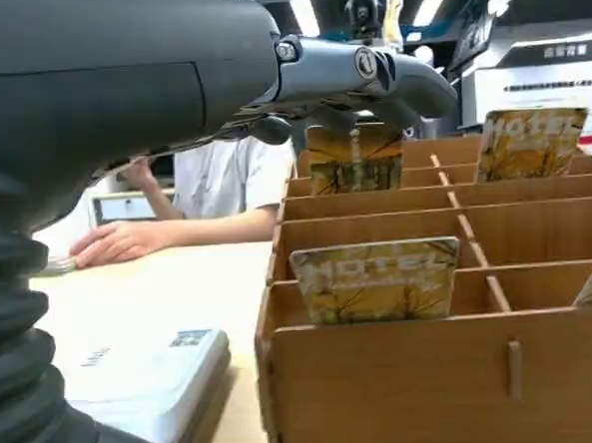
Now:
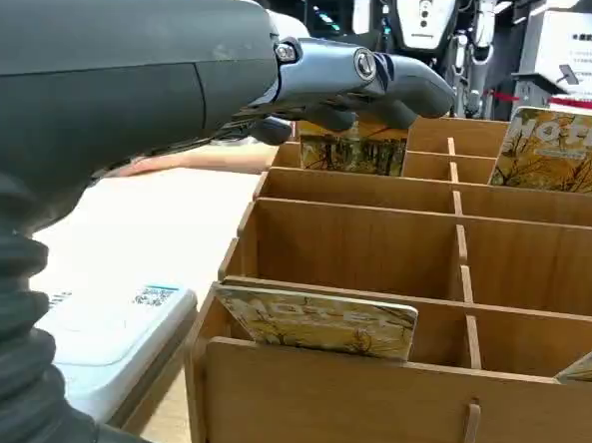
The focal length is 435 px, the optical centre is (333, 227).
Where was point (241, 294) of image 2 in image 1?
[314, 257]
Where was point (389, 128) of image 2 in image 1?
[387, 145]
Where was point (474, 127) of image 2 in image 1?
[452, 143]
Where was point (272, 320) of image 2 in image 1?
[334, 288]
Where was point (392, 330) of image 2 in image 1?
[438, 273]
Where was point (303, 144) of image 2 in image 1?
[313, 173]
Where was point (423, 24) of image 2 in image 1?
hidden
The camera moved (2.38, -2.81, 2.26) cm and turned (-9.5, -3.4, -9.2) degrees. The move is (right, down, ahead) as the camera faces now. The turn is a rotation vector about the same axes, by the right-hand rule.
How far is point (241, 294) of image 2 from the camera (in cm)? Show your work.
In image 1: (314, 257)
Lens distortion: small
Corrected for the turn = (314, 257) rotated by (9.5, 3.4, 9.2) degrees = (341, 184)
Disparity in y = 184 − 294 = -110 px
Pixels from centre = 184 − 227 = -43 px
Depth = (focal length × move down − pixels from centre × move ahead) / disparity = (435 × (-2.81) − (-43) × 2.26) / (-110) = (-1222.35 − (-97.18)) / (-110) = -1125.17 / (-110) = 10.2 cm
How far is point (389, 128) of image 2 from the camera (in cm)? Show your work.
In image 1: (387, 145)
Lens distortion: small
Corrected for the turn = (387, 145) rotated by (9.5, 3.4, 9.2) degrees = (436, 79)
Disparity in y = 79 − 128 = -49 px
Pixels from centre = 79 − 227 = -148 px
Depth = (focal length × move down − pixels from centre × move ahead) / disparity = (435 × (-2.81) − (-148) × 2.26) / (-49) = (-1222.35 − (-334.48)) / (-49) = -887.87 / (-49) = 18.1 cm
